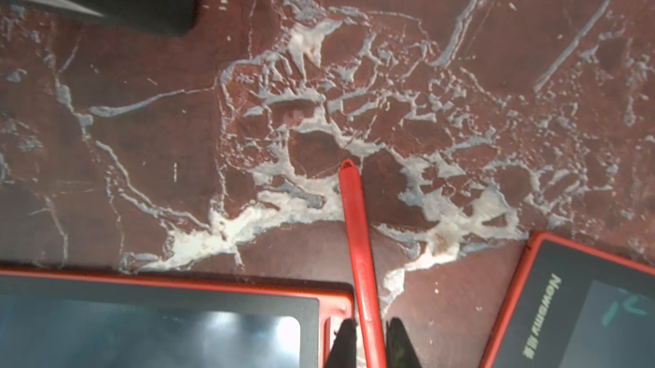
> if the hand moves 8 centimeters straight ahead, does it still fall short of the red stylus located at [356, 228]
Write 1 for yes and 0 for no.
0
> how do i move the hand so it points straight at the red stylus located at [356, 228], left/right and up/down
Give it in centimeters.
left: 0.7 and up: 0.9
